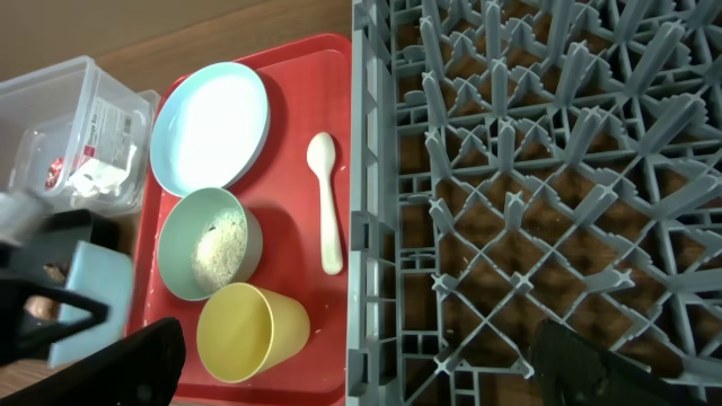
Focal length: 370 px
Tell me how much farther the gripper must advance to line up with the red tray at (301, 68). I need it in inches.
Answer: 16.0 in.
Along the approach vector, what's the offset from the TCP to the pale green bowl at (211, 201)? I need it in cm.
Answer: 29.6 cm.
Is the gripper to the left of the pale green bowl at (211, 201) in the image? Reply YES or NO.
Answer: NO.
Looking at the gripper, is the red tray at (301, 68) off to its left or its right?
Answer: Left.
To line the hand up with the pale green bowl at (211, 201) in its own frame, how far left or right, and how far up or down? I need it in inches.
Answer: 6.5 in to the left, 3.8 in down.
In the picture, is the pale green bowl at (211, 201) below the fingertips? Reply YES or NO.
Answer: NO.
